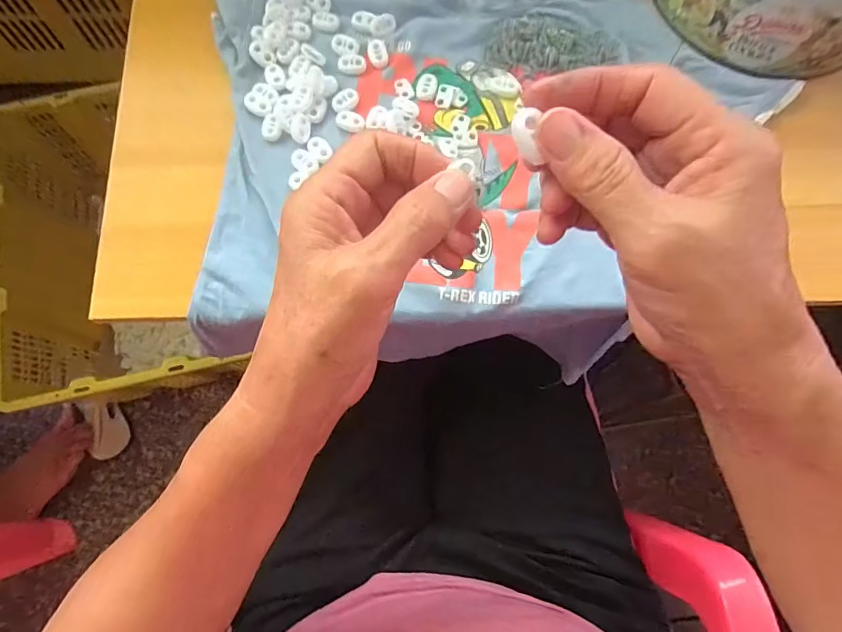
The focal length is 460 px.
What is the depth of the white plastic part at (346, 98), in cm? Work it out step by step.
Edge pixels: (331, 100), (359, 100)
Physical span ~ 2.1 cm
Span in the image = 359 - 331 = 28 px
Depth = focal length * physical span / span in the image = 460 * 2.1 / 28 = 34.5 cm
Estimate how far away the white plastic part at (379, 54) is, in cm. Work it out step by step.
Edge pixels: (377, 39), (377, 69)
Physical span ~ 2.4 cm
Span in the image = 69 - 39 = 30 px
Depth = focal length * physical span / span in the image = 460 * 2.4 / 30 = 36.8 cm
